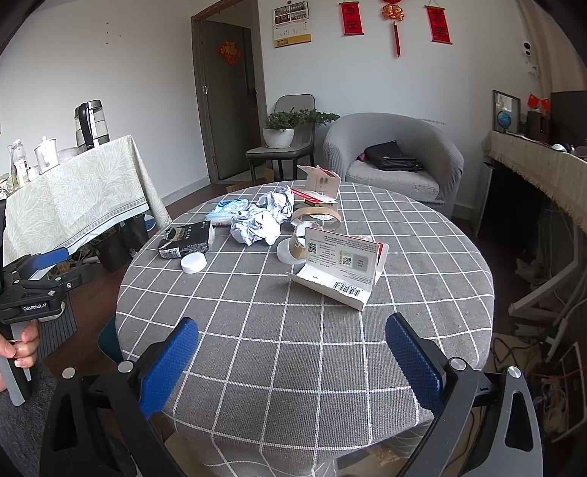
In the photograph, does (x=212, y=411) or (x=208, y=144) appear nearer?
(x=212, y=411)

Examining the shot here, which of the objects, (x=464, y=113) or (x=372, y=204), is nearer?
(x=372, y=204)

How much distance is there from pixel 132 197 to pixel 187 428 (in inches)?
31.01

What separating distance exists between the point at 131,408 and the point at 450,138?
5.891ft

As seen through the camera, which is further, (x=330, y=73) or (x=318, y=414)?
(x=330, y=73)

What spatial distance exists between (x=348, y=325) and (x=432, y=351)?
109mm

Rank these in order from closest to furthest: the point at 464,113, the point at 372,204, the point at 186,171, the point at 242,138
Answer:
1. the point at 372,204
2. the point at 464,113
3. the point at 186,171
4. the point at 242,138

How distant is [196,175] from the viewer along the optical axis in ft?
7.674

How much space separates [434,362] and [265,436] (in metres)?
0.108

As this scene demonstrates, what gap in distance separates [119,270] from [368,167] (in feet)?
5.264

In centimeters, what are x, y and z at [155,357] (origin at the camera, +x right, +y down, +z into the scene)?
(-5.3, 4.6, 7.0)

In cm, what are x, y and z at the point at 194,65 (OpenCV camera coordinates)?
(-105.1, -188.3, 182.9)

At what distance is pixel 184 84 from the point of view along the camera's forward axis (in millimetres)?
1825

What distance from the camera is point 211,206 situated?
42.1 centimetres

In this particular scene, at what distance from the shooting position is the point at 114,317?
488mm

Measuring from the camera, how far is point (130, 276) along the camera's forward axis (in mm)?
247

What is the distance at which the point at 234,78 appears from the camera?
227.7 cm

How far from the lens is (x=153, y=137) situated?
174.7cm

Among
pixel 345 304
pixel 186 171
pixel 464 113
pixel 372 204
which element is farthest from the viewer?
pixel 186 171

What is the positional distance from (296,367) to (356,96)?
173.8 centimetres

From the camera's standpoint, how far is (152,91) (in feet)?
5.118

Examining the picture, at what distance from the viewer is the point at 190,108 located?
2.002 meters

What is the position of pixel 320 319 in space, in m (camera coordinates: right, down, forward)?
(0.023, 0.067, 0.185)
